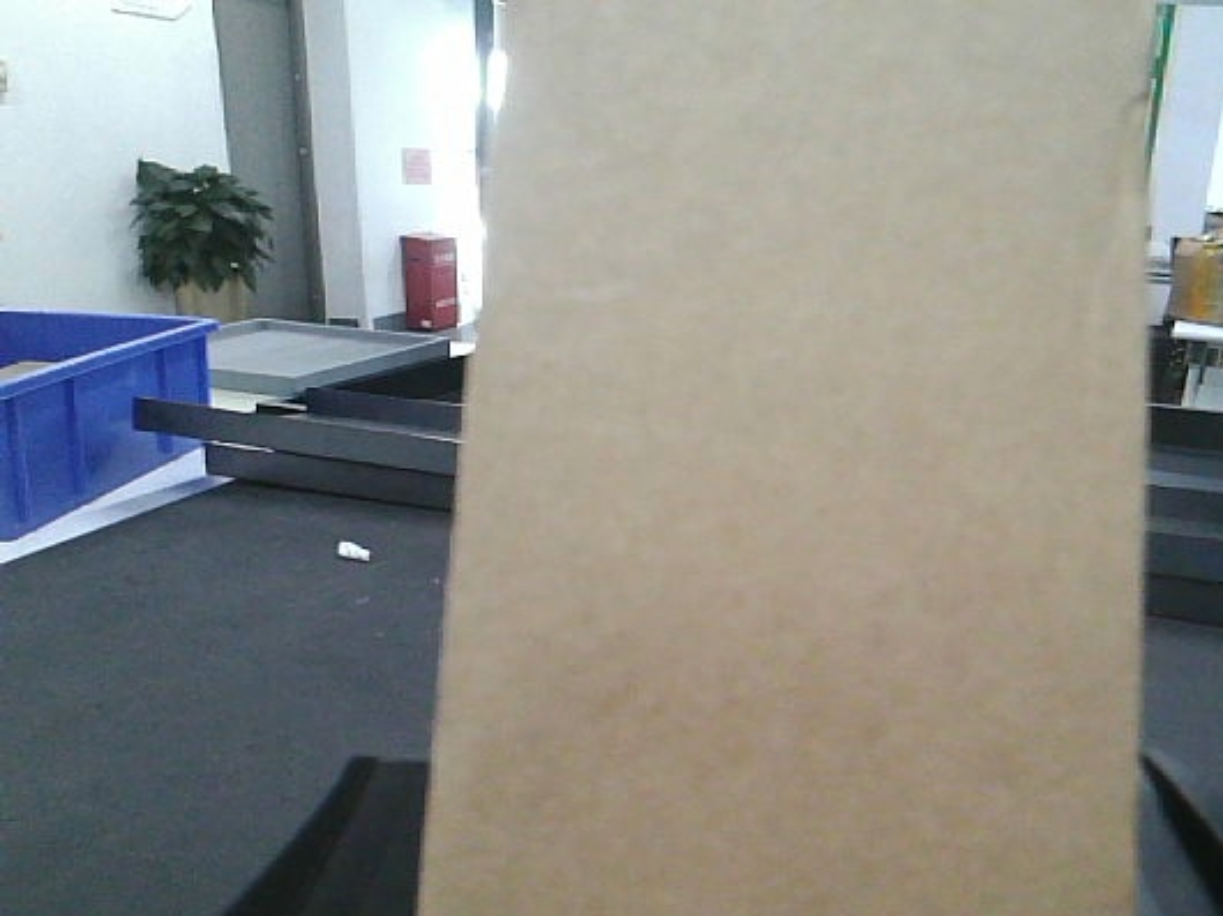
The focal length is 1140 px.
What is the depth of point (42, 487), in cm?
107.9
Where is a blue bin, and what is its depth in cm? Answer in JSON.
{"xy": [93, 404], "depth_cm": 112.9}
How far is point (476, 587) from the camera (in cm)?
8.7
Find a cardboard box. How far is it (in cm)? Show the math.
Position in the image: (797, 580)
Edge pixels: (454, 547), (1141, 560)
Apparent size = sqrt((1141 - 454)^2 + (560 - 547)^2) = 687 px
Physical size: about 5.2 cm
Distance = focal length * physical size / apparent size = 1140 * 5.2 / 687 = 8.6 cm
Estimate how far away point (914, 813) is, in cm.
8.4
